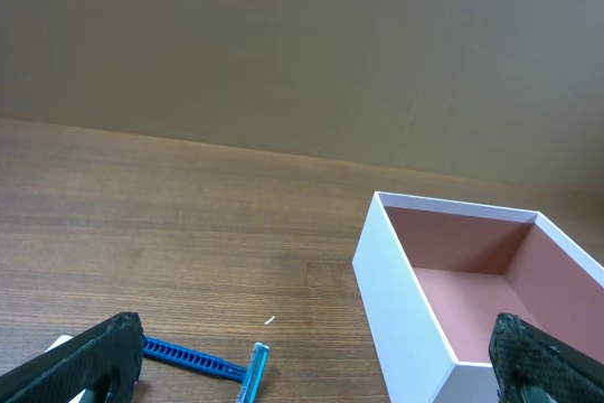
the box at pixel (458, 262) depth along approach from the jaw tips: 0.269 metres
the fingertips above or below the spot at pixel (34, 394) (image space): above
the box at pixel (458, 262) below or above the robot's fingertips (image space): above
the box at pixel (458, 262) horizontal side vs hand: right
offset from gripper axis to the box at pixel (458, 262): right 0.160 metres / down 0.170 metres
